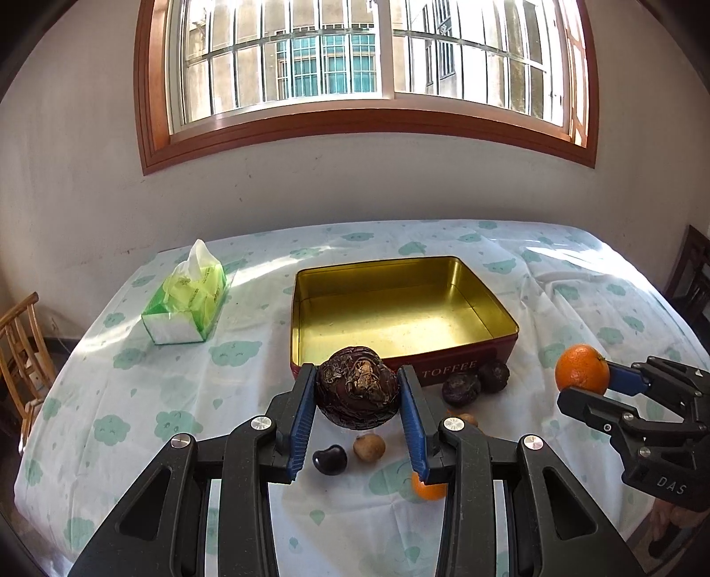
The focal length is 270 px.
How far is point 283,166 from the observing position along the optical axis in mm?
652

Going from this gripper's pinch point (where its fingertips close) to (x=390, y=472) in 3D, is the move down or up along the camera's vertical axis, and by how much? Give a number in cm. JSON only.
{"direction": "down", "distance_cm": 10.6}

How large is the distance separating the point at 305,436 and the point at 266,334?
0.26 meters

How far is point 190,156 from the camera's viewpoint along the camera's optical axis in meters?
0.59

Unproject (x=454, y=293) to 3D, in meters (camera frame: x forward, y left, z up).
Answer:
(0.390, -0.147, 0.011)

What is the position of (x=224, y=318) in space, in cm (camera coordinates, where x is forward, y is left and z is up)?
(35.9, 18.9, -2.6)

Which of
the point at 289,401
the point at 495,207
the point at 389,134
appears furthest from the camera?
the point at 495,207

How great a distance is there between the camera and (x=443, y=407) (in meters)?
0.09

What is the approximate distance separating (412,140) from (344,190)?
0.23 metres

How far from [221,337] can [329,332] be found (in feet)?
0.47

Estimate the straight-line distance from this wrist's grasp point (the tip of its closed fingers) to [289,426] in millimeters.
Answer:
58

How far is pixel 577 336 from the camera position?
286 mm

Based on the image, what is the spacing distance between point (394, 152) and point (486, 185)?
0.29 m

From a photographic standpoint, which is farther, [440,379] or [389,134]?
[389,134]

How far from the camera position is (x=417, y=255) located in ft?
1.62

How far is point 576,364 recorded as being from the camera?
118 mm

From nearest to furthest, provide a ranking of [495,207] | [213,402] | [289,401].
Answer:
1. [289,401]
2. [213,402]
3. [495,207]

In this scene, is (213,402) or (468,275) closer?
(213,402)

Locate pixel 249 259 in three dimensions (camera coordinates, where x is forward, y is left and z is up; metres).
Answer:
(0.507, 0.211, 0.081)

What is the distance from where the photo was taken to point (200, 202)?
26.75 inches

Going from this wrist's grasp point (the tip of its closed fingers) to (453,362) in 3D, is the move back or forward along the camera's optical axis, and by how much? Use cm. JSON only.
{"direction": "forward", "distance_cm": 11.6}

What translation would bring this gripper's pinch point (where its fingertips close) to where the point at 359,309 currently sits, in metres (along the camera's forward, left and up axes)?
(0.237, -0.004, 0.023)

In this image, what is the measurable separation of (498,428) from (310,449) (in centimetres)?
17.3

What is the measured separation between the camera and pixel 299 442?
0.08 meters

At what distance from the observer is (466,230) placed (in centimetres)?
59.7

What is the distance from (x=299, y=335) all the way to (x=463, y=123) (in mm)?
686

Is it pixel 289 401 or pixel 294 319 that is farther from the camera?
pixel 294 319
